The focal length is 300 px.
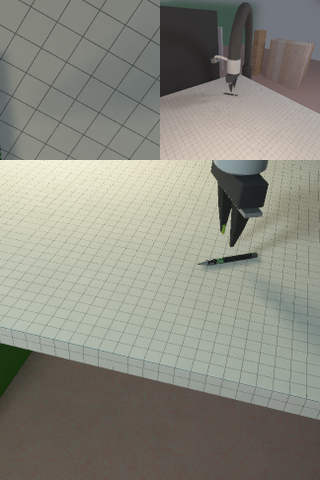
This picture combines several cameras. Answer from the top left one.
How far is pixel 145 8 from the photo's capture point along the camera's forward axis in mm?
188

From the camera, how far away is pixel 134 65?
0.198 metres

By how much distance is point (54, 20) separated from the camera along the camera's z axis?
7.03 inches

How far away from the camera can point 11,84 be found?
0.604ft

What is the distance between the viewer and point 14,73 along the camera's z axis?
0.599 ft

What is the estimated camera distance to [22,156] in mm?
201

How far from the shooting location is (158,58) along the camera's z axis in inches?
7.87
